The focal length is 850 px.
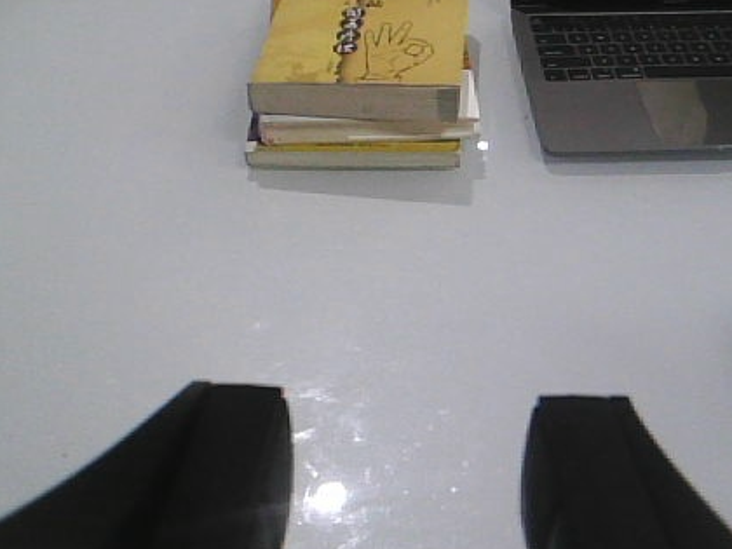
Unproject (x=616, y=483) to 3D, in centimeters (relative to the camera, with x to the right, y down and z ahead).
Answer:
(2.8, 2.3, 9.4)

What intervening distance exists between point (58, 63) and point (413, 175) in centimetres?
32.4

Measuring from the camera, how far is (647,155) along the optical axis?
610 mm

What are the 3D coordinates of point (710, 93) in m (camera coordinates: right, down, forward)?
(0.267, -0.141, 0.650)

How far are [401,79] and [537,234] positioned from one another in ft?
0.45

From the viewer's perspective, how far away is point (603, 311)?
20.10 inches

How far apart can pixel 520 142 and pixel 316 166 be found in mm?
153

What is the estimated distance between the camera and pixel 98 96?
685 mm

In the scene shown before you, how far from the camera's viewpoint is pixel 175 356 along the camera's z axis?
0.50 m

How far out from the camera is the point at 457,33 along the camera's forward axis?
1.995 feet

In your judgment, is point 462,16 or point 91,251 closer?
point 91,251

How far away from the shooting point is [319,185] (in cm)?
60.1

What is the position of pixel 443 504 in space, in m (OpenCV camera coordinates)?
(0.038, 0.113, 0.424)

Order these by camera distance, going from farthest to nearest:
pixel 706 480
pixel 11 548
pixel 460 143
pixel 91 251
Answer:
pixel 460 143 > pixel 91 251 > pixel 706 480 > pixel 11 548

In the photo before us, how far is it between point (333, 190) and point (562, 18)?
0.949 ft

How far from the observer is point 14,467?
449 mm

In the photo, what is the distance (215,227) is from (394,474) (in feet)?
0.73

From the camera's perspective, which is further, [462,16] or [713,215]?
[462,16]

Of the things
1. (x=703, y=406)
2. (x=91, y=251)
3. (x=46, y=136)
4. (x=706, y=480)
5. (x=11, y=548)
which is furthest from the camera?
(x=46, y=136)

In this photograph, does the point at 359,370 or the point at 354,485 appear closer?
the point at 354,485

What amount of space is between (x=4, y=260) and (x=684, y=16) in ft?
1.90

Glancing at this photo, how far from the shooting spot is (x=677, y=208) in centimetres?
57.4

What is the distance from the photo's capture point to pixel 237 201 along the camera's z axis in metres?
0.59
